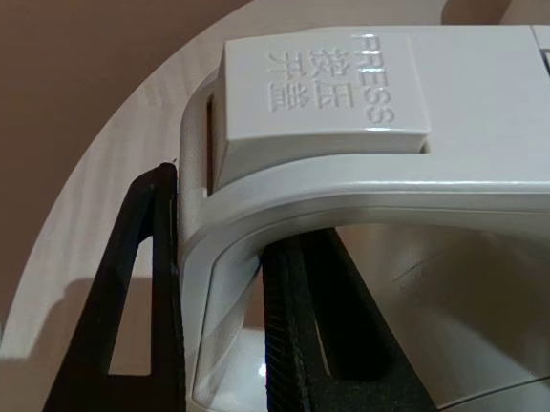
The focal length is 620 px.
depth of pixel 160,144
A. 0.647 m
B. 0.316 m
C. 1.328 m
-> B
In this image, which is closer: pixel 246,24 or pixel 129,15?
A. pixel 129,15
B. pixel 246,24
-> B
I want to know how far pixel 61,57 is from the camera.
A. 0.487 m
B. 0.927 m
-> A
